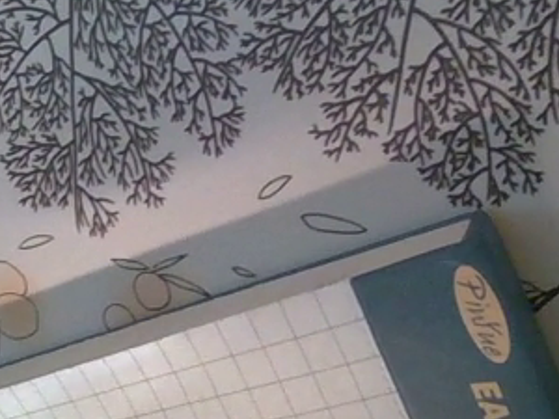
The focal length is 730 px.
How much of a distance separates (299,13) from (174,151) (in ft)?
0.09

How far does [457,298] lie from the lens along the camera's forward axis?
0.287 ft

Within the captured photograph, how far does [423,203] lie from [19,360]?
80 millimetres

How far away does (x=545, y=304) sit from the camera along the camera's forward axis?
0.09m

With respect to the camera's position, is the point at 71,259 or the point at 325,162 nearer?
the point at 325,162

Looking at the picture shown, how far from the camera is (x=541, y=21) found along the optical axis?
0.276 ft

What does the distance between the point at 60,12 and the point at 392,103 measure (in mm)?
52

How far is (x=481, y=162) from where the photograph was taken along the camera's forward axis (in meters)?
0.09

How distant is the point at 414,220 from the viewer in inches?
3.81

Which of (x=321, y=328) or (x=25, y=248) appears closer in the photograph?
(x=321, y=328)

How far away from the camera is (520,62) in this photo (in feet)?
0.28

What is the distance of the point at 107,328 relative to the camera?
12.2cm

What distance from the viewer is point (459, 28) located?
0.09 meters

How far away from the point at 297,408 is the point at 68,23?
0.07 m

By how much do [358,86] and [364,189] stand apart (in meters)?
0.01

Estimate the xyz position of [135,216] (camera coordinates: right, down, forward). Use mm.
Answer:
(-23, 1, 113)

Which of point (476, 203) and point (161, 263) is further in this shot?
point (161, 263)

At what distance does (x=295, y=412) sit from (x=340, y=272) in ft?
0.06

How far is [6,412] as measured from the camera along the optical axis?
116 millimetres

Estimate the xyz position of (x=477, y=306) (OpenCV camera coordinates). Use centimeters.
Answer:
(2.3, 1.1, 8.7)

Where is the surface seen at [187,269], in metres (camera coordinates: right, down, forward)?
(-0.014, 0.009, 0.112)
